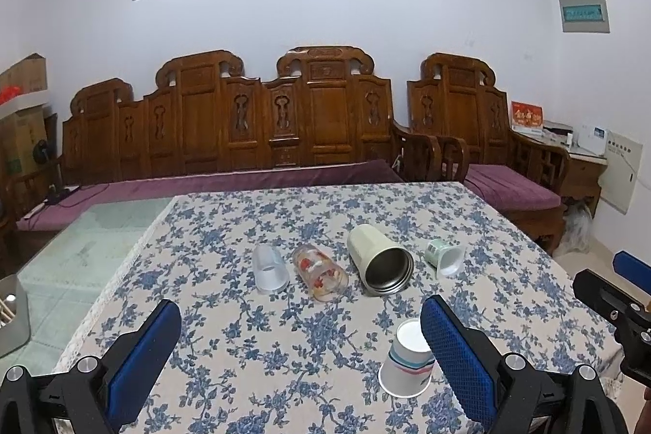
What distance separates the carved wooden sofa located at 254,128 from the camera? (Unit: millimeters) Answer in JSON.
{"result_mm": 1545}

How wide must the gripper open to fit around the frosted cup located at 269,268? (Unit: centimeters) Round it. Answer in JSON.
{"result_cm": 6}

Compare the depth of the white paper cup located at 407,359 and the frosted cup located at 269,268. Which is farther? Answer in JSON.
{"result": "frosted cup"}

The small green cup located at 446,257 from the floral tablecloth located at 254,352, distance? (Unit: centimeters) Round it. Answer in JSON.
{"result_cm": 37}

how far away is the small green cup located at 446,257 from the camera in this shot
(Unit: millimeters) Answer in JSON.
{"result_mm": 504}

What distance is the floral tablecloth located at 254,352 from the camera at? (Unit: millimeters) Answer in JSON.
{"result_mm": 388}

